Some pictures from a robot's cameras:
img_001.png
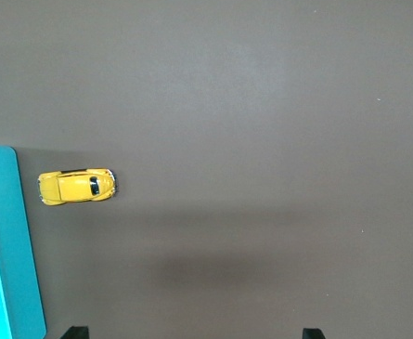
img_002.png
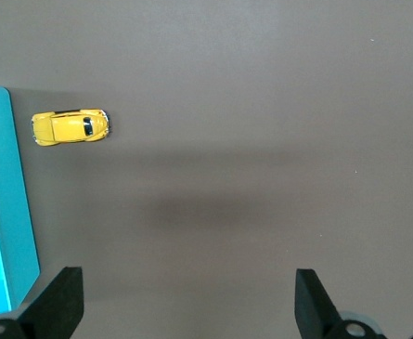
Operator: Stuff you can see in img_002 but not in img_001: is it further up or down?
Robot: down
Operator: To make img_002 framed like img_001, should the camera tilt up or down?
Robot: up
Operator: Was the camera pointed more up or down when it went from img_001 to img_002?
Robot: down
